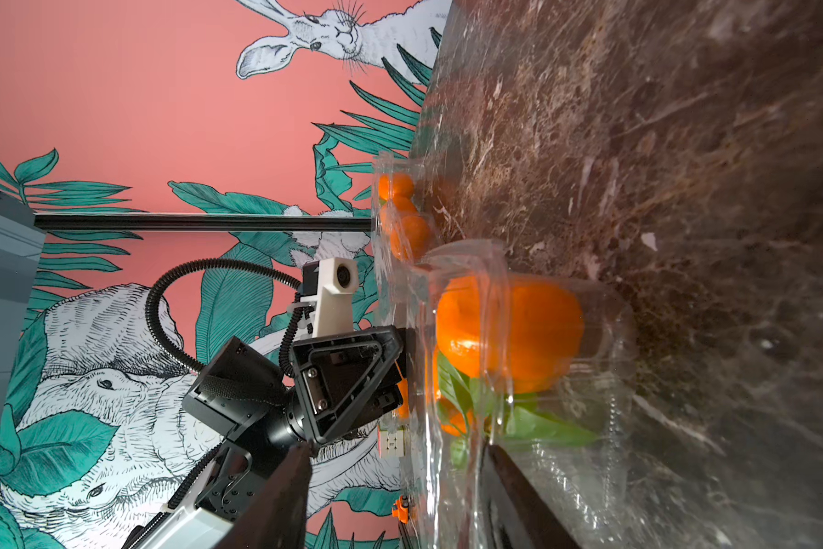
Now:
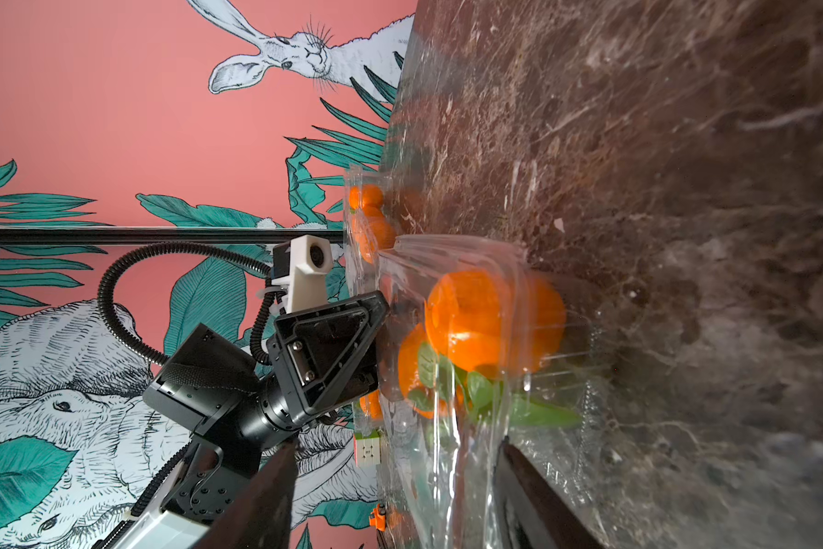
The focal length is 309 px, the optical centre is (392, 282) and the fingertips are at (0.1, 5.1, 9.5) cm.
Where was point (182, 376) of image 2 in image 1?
[217, 388]
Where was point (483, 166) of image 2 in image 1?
[541, 161]
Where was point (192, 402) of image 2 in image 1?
[225, 410]
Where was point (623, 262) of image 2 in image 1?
[753, 301]
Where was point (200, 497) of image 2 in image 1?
[230, 498]
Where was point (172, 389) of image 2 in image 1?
[207, 399]
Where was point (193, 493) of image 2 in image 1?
[224, 493]
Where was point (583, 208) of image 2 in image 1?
[689, 223]
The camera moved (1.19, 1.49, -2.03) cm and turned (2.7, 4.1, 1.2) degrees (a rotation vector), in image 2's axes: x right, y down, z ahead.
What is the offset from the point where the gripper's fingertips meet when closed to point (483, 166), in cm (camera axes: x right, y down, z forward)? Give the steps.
Match in image 1: (541, 161)
Lens distortion: small
Without the rotation = (541, 161) rotated by (-2.7, -4.1, -1.2) degrees = (510, 178)
Disparity in x = 510 - 483 = 27 px
Pixels from centre = 510 - 392 = 118 px
Depth = (focal length · move right - pixels from centre · move ahead) / disparity = (309 · 1.19 - 118 · (-2.03)) / 27 = (367.71 - (-239.54)) / 27 = 607.25 / 27 = 22.5 cm
Right of the camera ≈ 6.6 cm
Down from the camera ≈ -7.8 cm
From the fingertips = (right, down, depth) - fingertips = (6.6, -7.8, 22.5) - (0.1, 5.1, 9.5) = (6.5, -12.9, 13.0) cm
Between the fingers? no
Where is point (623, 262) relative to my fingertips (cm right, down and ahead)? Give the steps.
Match in image 1: (753, 301)
Lens distortion: small
Without the rotation = (753, 301) rotated by (-2.7, -4.1, -1.2) degrees = (706, 307)
Disparity in x = 706 - 623 = 83 px
Pixels from centre = 706 - 392 = 314 px
Depth = (focal length · move right - pixels from centre · move ahead) / disparity = (309 · 1.19 - 314 · (-2.03)) / 83 = (367.71 - (-637.42)) / 83 = 1005.13 / 83 = 12.1 cm
Right of the camera = (x - centre x) · depth / focal length = (623 - 392) · 12.1 / 309 = 9.0 cm
Down from the camera = (y - centre y) · depth / focal length = (262 - 282) · 12.1 / 309 = -0.8 cm
From the fingertips = (right, down, depth) - fingertips = (9.0, -0.8, 12.1) - (0.1, 5.1, 9.5) = (8.9, -5.9, 2.6) cm
Between the fingers? no
